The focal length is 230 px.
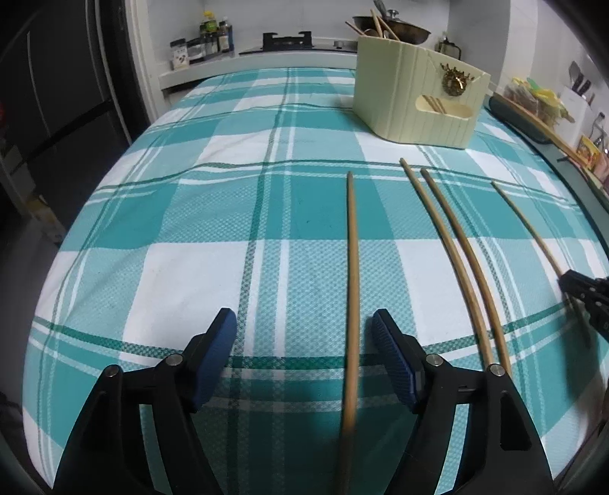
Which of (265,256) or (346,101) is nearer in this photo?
(265,256)

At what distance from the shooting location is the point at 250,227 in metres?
0.16

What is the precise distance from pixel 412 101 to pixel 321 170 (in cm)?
13.9

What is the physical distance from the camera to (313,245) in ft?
0.50

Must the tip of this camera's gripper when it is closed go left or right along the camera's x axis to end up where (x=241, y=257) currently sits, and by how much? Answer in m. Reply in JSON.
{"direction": "left", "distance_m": 0.038}

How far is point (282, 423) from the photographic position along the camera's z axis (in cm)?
8.9

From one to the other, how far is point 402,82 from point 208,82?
552 millimetres

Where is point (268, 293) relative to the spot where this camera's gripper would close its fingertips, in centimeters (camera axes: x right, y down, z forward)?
(-1.9, -1.1, 0.1)

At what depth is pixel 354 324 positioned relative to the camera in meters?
0.12

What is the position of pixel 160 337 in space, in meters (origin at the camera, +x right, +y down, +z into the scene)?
(-0.083, 0.049, 0.112)

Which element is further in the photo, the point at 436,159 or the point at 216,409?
the point at 436,159

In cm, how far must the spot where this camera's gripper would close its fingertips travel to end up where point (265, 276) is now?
3.1

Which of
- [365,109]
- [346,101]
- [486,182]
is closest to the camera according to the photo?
[486,182]

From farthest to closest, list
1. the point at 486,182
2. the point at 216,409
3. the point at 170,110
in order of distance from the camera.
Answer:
the point at 170,110
the point at 486,182
the point at 216,409

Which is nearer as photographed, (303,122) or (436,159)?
(436,159)

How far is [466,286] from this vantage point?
0.416ft

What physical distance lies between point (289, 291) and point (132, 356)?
10.6 centimetres

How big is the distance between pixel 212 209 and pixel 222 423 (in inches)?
5.80

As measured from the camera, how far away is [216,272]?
0.14 metres

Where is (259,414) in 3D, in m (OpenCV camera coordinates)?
(-0.021, 0.077, 0.091)

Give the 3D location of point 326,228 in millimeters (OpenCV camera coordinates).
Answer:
(16, -16, 161)

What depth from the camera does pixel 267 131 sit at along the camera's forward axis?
0.831ft

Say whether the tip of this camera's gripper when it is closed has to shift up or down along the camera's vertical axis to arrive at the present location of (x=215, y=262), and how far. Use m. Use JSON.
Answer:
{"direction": "up", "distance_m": 0.028}

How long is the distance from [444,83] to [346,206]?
7.81 inches

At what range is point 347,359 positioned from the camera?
10.8 cm

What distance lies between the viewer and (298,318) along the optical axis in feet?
0.40

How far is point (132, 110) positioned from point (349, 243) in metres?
0.80
